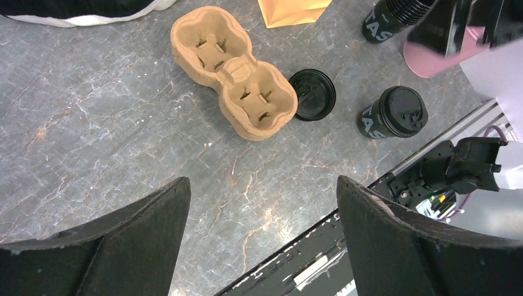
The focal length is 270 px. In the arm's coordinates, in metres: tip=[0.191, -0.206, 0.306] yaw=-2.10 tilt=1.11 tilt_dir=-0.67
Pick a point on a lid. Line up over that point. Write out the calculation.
Lid: at (312, 86)
Going straight down, the gripper lands at: (213, 198)
Offset right in the image ≈ 0.167 m
Offset up in the image ≈ 0.200 m
Image right, in the arm's axes = (cos(yaw), sin(yaw)) = (cos(-2.10), sin(-2.10)) = (-0.505, -0.863)
Image up, in the arm's axes = (-sin(yaw), cos(yaw)) = (0.863, -0.505)
Move = offset right · image right + offset up · image up = 0.167 · (-0.505, -0.863) + 0.200 · (0.863, -0.505) = (0.088, -0.245) m
Target = tip + move = (0.191, -0.206) + (0.088, -0.245) = (0.279, -0.451) m
Distance to move = √(0.088² + (-0.245)²) = 0.260 m
Lined up before moving (within 0.02 m)? 0.260 ≥ 0.02, so no
